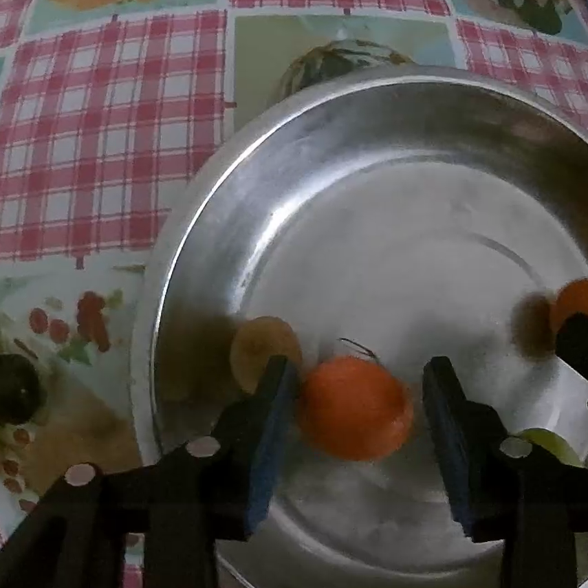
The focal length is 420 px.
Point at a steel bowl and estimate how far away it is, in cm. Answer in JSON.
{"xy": [410, 214], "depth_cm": 17.4}
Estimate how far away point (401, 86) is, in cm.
15.2
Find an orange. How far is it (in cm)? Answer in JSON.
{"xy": [353, 406], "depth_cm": 10.6}
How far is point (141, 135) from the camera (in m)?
0.16
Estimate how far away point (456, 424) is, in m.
0.09
